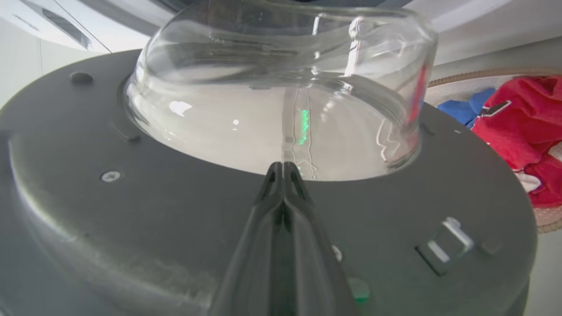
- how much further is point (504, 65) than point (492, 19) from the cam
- The distance from the camera to point (504, 65) exceeds that to point (492, 19) by 8.3 cm.
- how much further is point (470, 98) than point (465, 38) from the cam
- The distance from the camera to point (470, 98) exceeds that to point (465, 38) by 7.3 cm.
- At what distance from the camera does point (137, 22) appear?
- Point (137, 22) has a depth from the camera of 30.7 cm.
